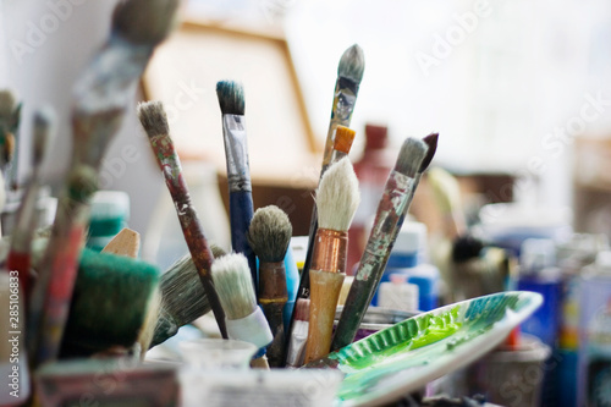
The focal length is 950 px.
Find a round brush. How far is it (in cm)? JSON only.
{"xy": [329, 253], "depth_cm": 74.1}
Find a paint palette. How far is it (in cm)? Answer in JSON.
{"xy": [425, 347], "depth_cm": 70.5}
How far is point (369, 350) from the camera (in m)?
0.728
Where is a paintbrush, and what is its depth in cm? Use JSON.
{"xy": [337, 117], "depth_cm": 79.2}
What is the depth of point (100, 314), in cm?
60.7
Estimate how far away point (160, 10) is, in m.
0.604
